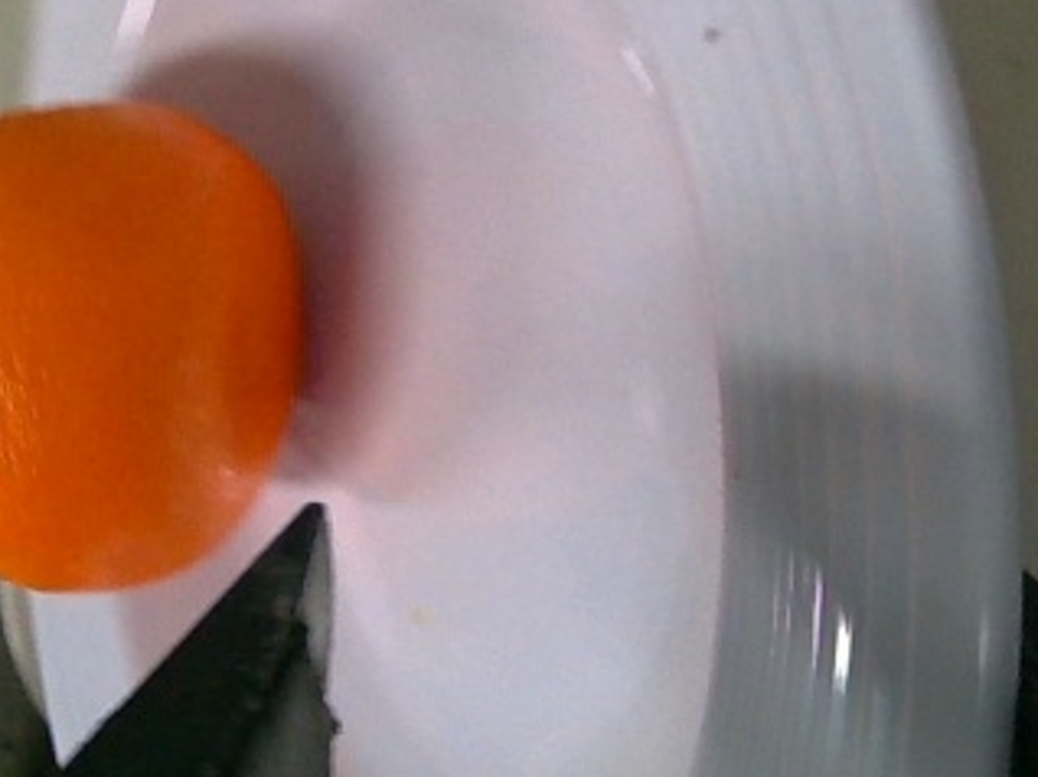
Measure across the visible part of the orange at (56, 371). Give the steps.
Physical size ≈ 7.0 cm
Opposite edges: (5, 577), (124, 102)
Apparent size = √((124 - 5)² + (577 - 102)²) = 490 px
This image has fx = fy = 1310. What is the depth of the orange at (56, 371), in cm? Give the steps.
Distance from the camera = focal length × physical size / apparent size = 1310 × 7.0 / 490 = 18.7 cm
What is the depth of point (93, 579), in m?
0.184
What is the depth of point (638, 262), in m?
0.156
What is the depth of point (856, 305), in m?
0.092
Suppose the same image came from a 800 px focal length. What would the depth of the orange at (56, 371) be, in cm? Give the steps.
Distance from the camera = focal length × physical size / apparent size = 800 × 7.0 / 490 = 11.4 cm
